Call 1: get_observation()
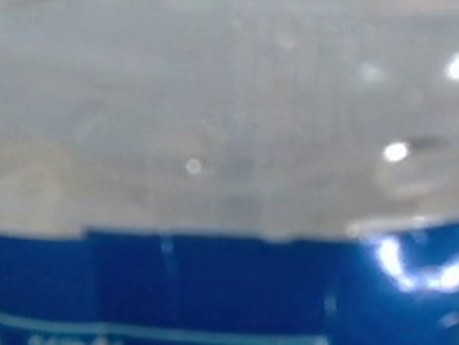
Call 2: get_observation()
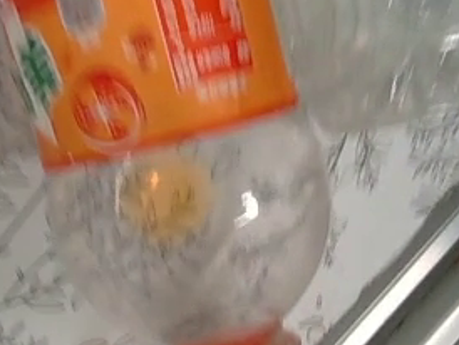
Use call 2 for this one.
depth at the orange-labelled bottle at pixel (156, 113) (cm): 11.8
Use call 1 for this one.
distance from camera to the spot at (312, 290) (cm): 3.2
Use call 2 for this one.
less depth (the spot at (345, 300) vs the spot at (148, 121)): spot at (148, 121)
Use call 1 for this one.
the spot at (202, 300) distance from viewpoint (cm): 3.2
